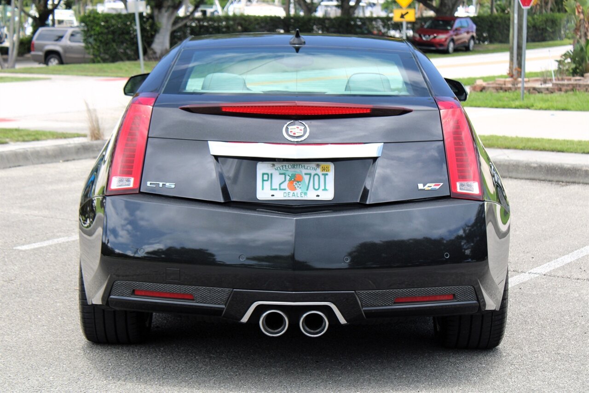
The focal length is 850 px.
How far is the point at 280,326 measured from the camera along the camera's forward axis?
3.76 metres

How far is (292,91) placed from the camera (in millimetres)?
4047

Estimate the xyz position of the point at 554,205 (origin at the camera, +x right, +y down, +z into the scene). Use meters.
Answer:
(2.44, 0.09, 7.99)

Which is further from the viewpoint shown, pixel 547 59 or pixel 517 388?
pixel 547 59

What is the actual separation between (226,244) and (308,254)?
13.4 inches

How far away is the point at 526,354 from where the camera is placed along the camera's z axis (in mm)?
4133

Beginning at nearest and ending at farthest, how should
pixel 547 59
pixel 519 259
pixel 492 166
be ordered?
1. pixel 492 166
2. pixel 519 259
3. pixel 547 59

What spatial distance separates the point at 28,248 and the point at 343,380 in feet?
11.1

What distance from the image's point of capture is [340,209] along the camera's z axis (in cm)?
359

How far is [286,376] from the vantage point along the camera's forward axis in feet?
12.6

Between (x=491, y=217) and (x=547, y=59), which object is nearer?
(x=491, y=217)

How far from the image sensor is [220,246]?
3.52m

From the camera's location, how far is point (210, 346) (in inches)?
167

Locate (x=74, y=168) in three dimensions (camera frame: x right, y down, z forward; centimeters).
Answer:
(-267, -34, 1038)

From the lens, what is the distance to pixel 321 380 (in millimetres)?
3787

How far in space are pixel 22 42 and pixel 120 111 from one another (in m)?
37.3

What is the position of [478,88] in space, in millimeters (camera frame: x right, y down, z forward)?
(4037, -2370, 18719)

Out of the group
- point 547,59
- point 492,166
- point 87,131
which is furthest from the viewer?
point 547,59

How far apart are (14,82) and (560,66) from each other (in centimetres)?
1458

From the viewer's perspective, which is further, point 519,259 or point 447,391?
point 519,259

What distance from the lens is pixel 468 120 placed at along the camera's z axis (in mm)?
3928

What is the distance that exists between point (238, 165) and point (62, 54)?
3434 cm

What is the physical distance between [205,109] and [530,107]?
12.6m
